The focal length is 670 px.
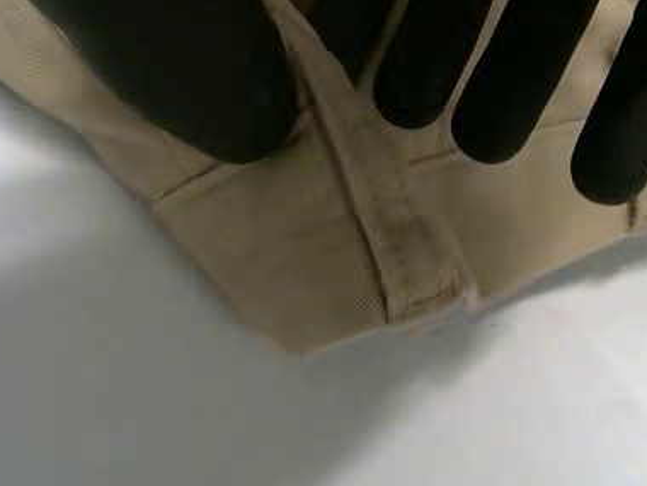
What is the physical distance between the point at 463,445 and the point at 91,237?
91mm

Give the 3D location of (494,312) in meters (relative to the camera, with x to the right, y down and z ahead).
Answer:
(0.047, 0.019, 0.182)

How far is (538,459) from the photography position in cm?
15.8

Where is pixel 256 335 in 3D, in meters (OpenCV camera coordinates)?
(-0.014, 0.019, 0.145)

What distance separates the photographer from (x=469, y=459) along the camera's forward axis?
0.150 m

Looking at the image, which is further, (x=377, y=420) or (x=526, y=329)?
(x=526, y=329)

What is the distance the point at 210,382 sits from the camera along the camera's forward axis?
13.4 cm

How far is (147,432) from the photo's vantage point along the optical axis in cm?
12.4

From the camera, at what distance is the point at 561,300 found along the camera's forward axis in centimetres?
19.8

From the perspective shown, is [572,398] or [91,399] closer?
[91,399]

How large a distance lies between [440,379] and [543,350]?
4.0 cm

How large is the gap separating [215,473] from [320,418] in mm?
24

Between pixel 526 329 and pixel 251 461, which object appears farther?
pixel 526 329

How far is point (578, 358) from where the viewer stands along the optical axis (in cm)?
18.6

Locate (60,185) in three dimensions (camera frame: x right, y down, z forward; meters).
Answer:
(-0.053, -0.012, 0.143)

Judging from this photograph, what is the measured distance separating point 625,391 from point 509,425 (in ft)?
0.160

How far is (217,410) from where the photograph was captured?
13.2cm

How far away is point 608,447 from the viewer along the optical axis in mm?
171

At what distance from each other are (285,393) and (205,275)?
29mm

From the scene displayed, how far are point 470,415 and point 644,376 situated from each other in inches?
2.81

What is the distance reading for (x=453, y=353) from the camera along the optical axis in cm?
16.7
